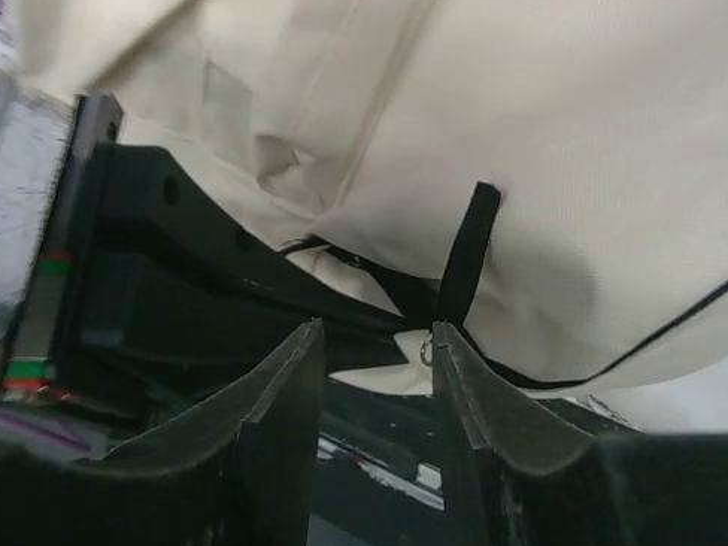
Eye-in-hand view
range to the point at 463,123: 217 millimetres
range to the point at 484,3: 202 millimetres
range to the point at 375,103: 234 millimetres
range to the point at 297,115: 237 millimetres
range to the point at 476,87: 212 millimetres
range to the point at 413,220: 226 millimetres
